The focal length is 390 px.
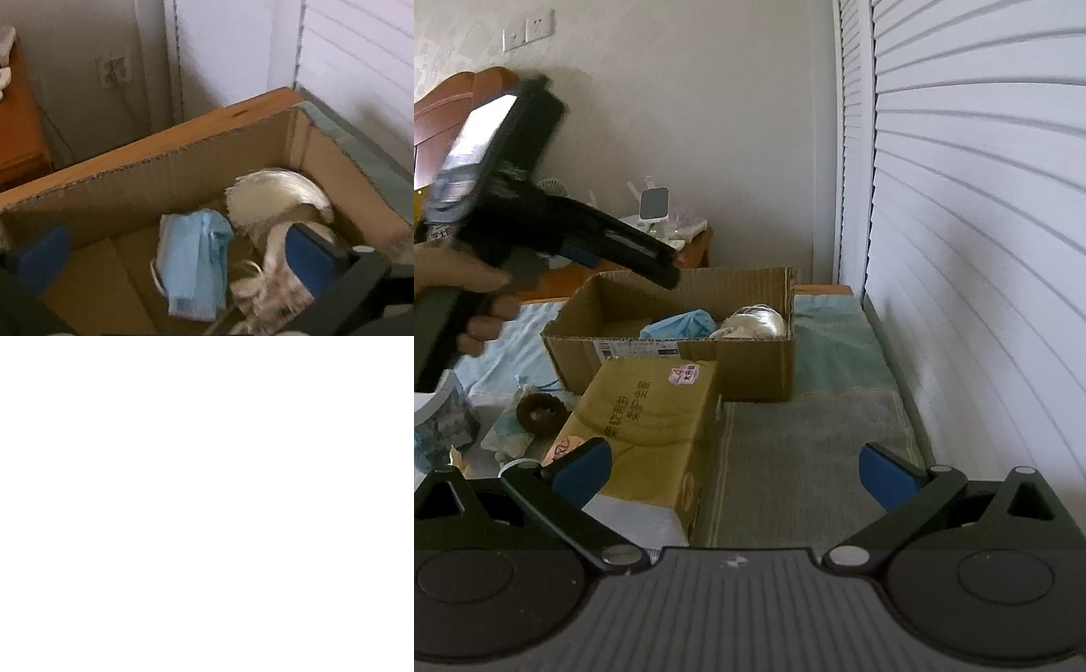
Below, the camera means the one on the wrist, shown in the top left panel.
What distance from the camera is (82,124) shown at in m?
0.95

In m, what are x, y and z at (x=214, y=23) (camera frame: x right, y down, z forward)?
(0.016, -0.252, 0.657)

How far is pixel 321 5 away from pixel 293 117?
0.523 ft

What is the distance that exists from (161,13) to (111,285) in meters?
0.72

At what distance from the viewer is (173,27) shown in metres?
0.82

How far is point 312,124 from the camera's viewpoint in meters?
0.28

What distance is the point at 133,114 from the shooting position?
1002mm

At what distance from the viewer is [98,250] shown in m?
0.27

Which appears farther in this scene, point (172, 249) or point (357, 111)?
point (357, 111)

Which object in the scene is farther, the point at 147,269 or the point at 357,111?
the point at 357,111

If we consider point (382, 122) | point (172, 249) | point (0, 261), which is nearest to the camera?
point (0, 261)

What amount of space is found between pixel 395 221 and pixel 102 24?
76.2 centimetres

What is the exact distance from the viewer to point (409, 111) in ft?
1.06

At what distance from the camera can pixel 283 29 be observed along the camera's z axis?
17.00 inches

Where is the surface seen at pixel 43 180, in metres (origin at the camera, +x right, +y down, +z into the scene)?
(-0.148, 0.013, 0.337)

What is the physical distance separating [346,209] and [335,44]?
19.2 cm

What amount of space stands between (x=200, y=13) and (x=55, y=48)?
336 mm

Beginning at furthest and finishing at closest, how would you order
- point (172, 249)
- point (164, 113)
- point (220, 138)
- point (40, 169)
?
point (164, 113)
point (40, 169)
point (220, 138)
point (172, 249)

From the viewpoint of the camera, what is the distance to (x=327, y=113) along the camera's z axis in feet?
1.39

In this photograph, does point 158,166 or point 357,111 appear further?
point 357,111

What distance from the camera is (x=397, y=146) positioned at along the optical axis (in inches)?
13.88

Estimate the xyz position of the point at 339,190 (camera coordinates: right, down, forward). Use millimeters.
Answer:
(94, 17, 269)

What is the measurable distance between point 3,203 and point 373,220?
298 mm
